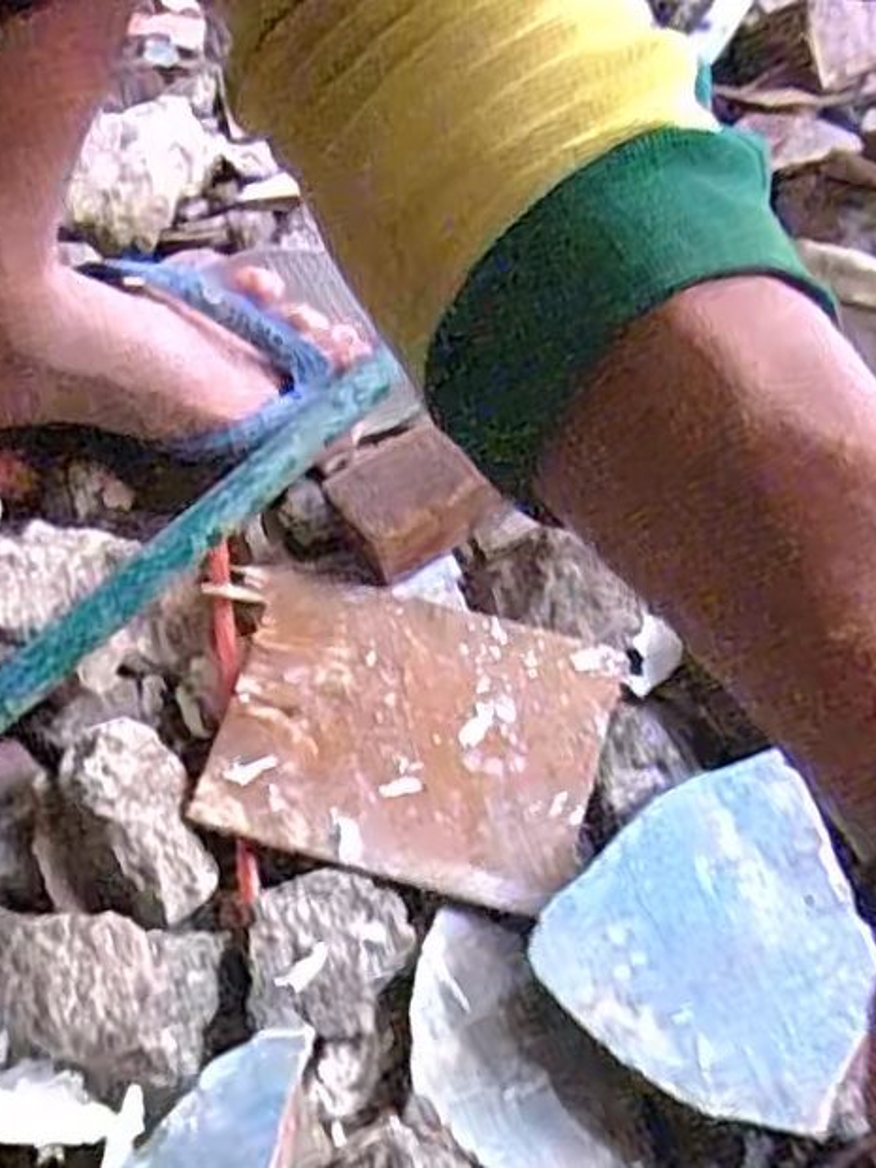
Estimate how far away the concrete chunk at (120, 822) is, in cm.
47.1
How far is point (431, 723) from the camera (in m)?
0.484
